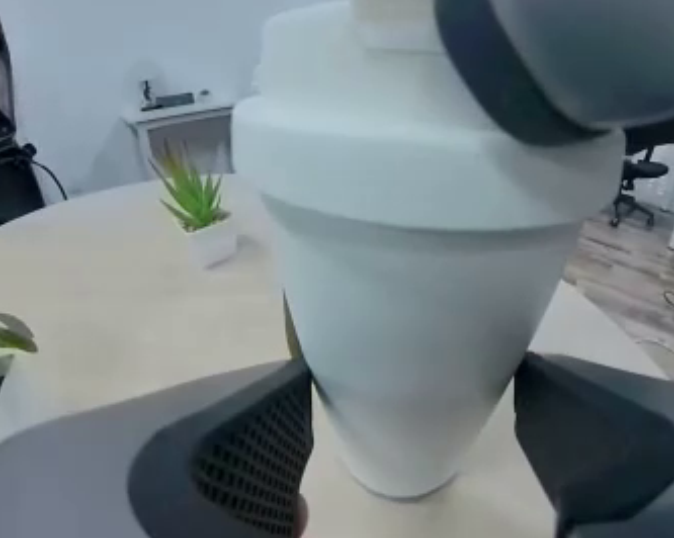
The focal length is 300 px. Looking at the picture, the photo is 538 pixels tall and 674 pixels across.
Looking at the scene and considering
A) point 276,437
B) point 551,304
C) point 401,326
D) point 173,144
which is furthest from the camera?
point 173,144

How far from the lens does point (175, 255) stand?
0.35 meters

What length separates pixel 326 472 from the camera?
6.35 inches

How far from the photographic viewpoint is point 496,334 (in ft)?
0.18

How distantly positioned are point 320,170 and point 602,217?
2669 millimetres

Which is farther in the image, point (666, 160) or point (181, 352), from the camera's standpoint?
point (666, 160)

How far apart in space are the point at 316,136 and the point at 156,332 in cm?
27.7

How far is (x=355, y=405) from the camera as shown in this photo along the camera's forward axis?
0.282 feet

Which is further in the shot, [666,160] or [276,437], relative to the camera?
[666,160]

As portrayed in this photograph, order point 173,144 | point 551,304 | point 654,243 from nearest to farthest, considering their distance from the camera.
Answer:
point 551,304
point 654,243
point 173,144

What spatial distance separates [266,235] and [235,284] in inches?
3.61

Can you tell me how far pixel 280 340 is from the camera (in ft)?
0.80

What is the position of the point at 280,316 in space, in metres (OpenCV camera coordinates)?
(-0.048, 0.040, 0.265)

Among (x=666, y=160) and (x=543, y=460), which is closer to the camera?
(x=543, y=460)

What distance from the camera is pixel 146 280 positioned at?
0.32m

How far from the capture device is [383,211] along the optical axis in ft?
0.12

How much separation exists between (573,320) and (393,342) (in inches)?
9.75

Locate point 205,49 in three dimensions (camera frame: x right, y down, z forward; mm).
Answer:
(-1117, -1631, 2005)

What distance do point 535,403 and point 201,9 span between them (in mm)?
2864

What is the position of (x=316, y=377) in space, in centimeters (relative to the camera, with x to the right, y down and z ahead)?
(-0.7, 3.2, 9.3)

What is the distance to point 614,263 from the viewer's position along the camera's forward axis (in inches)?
52.47

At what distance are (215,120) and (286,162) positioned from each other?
271.6 centimetres

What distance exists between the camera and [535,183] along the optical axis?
0.03 metres
